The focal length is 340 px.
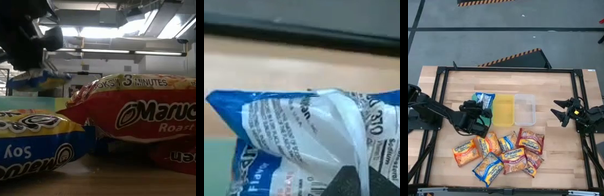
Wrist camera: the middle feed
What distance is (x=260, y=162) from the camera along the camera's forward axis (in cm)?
12.4

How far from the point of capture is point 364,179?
0.09 metres

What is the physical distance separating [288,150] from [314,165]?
10mm

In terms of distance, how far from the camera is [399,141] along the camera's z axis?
0.12 m

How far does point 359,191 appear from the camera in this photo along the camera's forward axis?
0.08 meters

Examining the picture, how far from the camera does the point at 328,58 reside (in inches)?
16.76

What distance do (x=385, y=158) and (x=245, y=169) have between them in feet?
0.17

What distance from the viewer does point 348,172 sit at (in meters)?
0.10

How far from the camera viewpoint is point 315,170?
4.61 inches

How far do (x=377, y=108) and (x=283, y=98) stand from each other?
0.116 ft

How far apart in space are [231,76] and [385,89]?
18.1 cm

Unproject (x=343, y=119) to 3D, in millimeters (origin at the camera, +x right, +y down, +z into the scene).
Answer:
(15, 8, 118)

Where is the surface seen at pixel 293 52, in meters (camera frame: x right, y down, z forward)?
(-0.010, -0.054, 0.417)

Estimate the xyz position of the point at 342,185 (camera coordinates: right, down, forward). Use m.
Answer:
(0.011, 0.023, 0.086)

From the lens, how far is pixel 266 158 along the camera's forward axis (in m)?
0.12

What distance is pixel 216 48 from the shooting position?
0.38 meters
